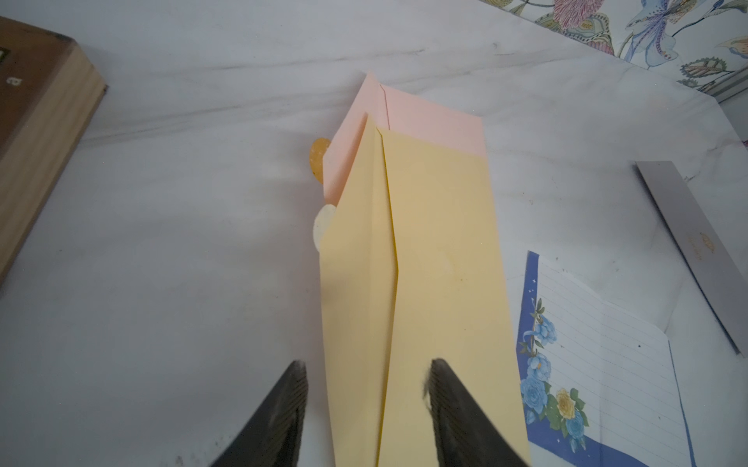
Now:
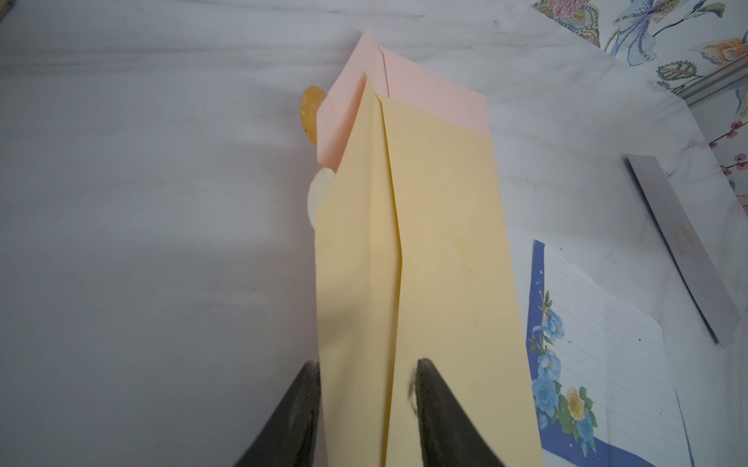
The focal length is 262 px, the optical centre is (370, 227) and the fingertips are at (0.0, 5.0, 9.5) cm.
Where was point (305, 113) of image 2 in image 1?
[313, 160]
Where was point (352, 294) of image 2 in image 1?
[353, 303]
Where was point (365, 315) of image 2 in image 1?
[364, 323]
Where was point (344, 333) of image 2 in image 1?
[343, 338]
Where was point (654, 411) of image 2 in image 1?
[652, 415]
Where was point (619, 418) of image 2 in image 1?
[612, 420]
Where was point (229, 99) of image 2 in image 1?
[256, 145]
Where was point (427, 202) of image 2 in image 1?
[422, 221]
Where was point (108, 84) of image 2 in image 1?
[168, 142]
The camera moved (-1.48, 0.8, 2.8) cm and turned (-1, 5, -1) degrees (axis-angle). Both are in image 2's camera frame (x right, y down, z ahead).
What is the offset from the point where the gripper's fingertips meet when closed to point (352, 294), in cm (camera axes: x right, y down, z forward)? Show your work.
Same point in image 1: (353, 303)
Lens distortion: small
Corrected for the turn = (353, 303) rotated by (1, -5, 1) degrees = (329, 298)
Shift in x = 329 - 352 = -23 px
Pixels from centre = 329 - 370 = -41 px
Depth = (focal length * move right - pixels from centre * move ahead) / shift = (262 * (-1.48) - (-41) * 2.8) / (-23) = (-387.76 - (-114.8)) / (-23) = -272.96 / (-23) = 11.9 cm
Right of the camera ≈ -0.8 cm
Down from the camera ≈ 2.8 cm
Offset = (right, down, depth) - fingertips = (-0.8, 2.8, 11.9) - (0.0, 5.0, 9.5) = (-0.8, -2.2, 2.4) cm
Between the fingers? no
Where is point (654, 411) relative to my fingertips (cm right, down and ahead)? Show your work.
Same point in image 1: (652, 415)
Lens distortion: small
Corrected for the turn = (652, 415) rotated by (1, -5, 1) degrees = (601, 397)
Shift in x = 601 - 654 = -53 px
Pixels from centre = 601 - 370 = 231 px
Depth = (focal length * move right - pixels from centre * move ahead) / shift = (262 * (-1.48) - 231 * 2.8) / (-53) = (-387.76 - 646.8) / (-53) = -1034.56 / (-53) = 19.5 cm
Right of the camera ≈ 21.2 cm
Down from the camera ≈ 12.8 cm
Offset = (right, down, depth) - fingertips = (21.2, 12.8, 19.5) - (0.0, 5.0, 9.5) = (21.2, 7.8, 10.0) cm
Between the fingers? no
